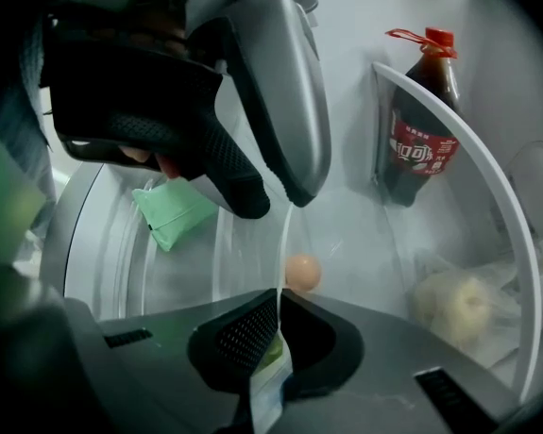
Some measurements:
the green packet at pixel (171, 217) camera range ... 20.5 cm
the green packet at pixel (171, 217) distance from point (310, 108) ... 23.9 cm
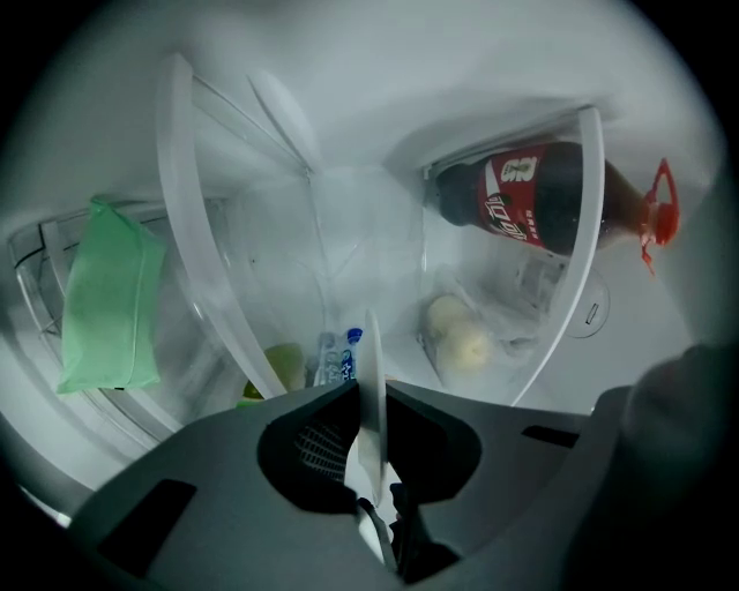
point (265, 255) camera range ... 29.8 cm
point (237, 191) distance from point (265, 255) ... 12.7 cm
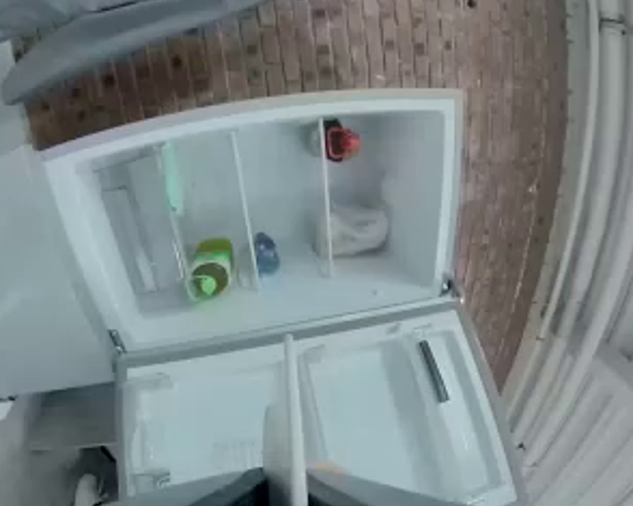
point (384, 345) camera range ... 66.0 cm
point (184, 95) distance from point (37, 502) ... 156.6 cm
